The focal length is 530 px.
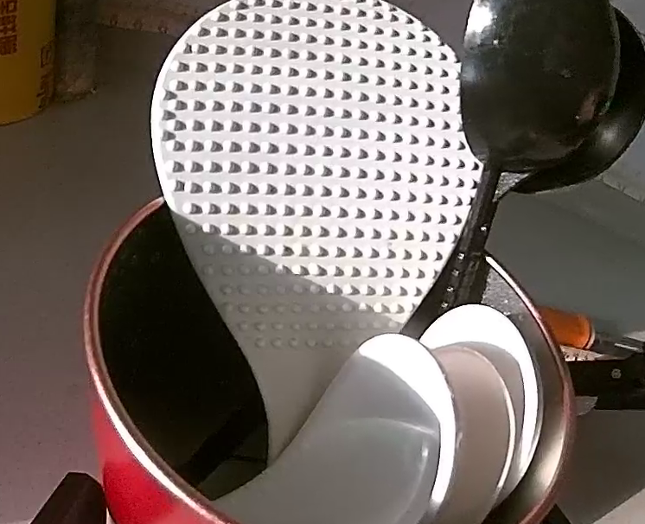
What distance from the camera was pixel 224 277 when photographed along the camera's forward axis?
130 millimetres

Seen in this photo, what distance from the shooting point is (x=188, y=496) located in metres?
0.070

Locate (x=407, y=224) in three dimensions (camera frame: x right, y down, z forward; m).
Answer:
(0.021, -0.009, 0.131)

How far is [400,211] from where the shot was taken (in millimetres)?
131

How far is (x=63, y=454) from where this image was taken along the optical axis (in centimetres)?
20.7

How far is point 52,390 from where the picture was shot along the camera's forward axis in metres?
0.228

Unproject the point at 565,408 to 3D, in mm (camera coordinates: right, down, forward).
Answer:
(54, 31, 107)

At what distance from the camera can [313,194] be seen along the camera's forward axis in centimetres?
12.9

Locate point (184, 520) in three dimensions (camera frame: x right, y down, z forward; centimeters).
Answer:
(-2.1, 3.9, 7.3)

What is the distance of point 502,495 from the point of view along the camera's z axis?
0.331 ft

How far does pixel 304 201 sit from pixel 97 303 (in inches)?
2.20

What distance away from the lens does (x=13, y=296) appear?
0.854 feet

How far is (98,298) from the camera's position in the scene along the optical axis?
0.096m
